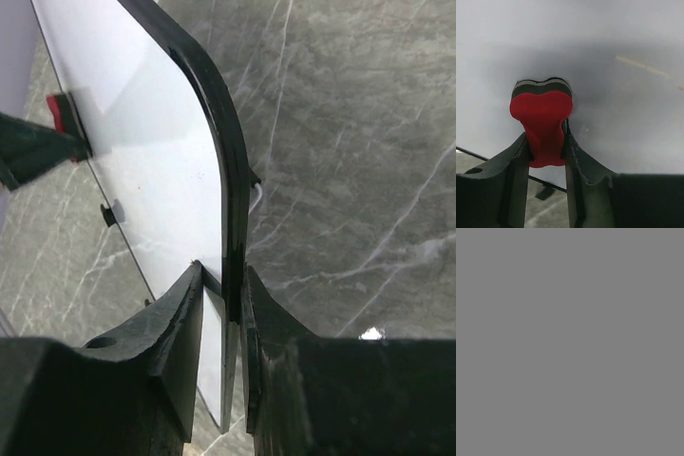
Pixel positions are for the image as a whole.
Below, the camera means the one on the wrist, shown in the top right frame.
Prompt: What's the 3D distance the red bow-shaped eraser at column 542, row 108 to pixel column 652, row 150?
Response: Approx. 4.7 inches

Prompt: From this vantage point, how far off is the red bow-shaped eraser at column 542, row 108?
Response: Approx. 4.4 inches

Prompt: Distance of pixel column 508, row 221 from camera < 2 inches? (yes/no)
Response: No

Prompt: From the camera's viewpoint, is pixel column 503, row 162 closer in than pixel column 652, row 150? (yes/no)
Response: Yes

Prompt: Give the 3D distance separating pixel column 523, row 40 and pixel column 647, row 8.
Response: Approx. 4.0 inches

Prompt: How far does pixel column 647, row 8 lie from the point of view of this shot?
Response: Approx. 5.6 inches

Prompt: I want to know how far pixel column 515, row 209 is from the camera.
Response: Approx. 3.3 inches

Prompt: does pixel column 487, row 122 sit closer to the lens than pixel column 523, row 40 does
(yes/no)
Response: No

